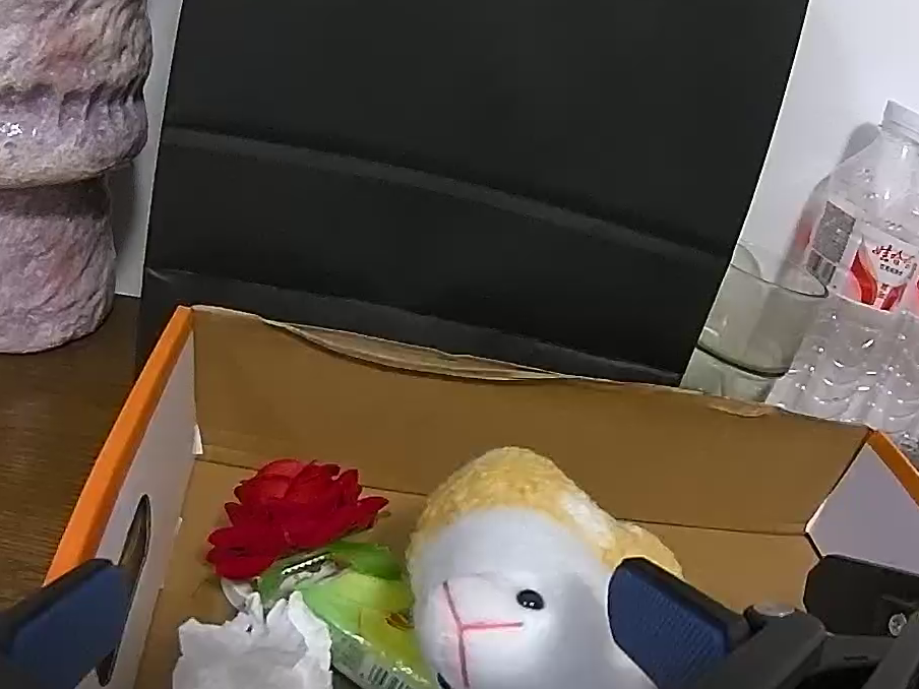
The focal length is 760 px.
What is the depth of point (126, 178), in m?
0.398
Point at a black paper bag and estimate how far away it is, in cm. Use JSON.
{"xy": [493, 15], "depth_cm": 27.5}
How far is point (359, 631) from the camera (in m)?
0.201
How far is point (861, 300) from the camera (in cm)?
37.9
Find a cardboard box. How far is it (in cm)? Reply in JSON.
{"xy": [747, 488], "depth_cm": 32.2}
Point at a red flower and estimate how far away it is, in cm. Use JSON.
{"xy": [290, 506], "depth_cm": 23.5}
